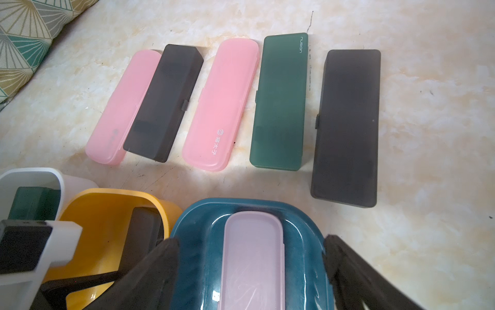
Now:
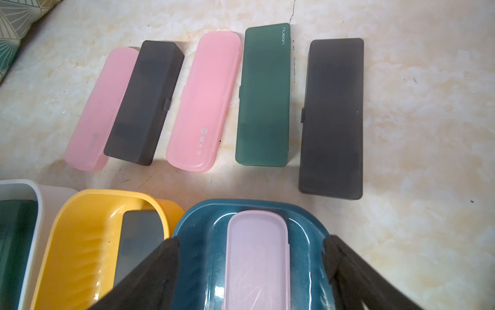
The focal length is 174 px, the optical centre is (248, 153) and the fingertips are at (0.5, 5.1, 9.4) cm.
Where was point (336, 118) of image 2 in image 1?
[351, 126]
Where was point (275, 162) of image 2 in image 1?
[288, 166]
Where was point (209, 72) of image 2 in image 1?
[227, 76]
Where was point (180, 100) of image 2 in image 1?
[198, 102]
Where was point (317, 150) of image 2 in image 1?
[331, 157]
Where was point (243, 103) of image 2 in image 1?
[259, 107]
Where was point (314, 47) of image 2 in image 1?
[331, 56]
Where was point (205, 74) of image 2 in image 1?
[224, 77]
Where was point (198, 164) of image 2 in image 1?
[212, 163]
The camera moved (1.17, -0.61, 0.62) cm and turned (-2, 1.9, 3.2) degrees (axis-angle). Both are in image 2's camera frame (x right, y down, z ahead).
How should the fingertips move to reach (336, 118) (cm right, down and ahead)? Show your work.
Same point in image 1: (351, 126)
Lens distortion: small
Without the rotation = (351, 126) rotated by (2, -1.9, -3.2) degrees = (342, 115)
Disparity in x = 342 - 336 = 6 px, too small to triangulate
Depth by eye: about 22.2 cm
Right of the camera: about 11.3 cm
Down from the camera: about -4.1 cm
From the fingertips = (right, down, depth) - fingertips = (11.3, -4.1, 22.2) - (0.5, 5.1, 9.4) = (10.8, -9.2, 12.8) cm
Would the fingertips close on that exact spot? no
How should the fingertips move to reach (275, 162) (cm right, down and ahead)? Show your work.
Same point in image 1: (288, 166)
Lens distortion: small
Without the rotation = (288, 166) rotated by (2, -1.9, -3.2) degrees = (282, 158)
Disparity in x = 282 - 275 = 7 px, too small to triangulate
Depth by eye: about 22.7 cm
Right of the camera = (x - centre x) * depth / focal length = (275 - 248) * 22.7 / 174 = 3.5 cm
Down from the camera = (y - centre y) * depth / focal length = (162 - 153) * 22.7 / 174 = 1.2 cm
From the fingertips = (right, down, depth) - fingertips = (3.5, 1.2, 22.7) - (0.5, 5.1, 9.4) = (3.0, -3.9, 13.3) cm
Would the fingertips close on that exact spot? no
